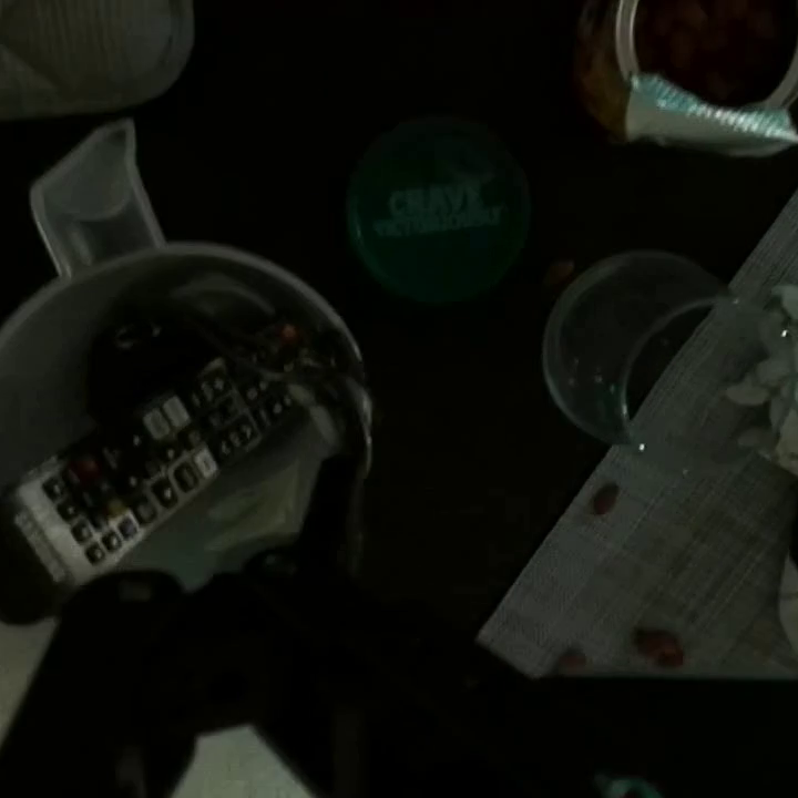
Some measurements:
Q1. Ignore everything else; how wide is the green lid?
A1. roughly 0.086 metres

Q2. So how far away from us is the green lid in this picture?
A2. roughly 0.372 metres

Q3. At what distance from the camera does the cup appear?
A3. roughly 0.273 metres

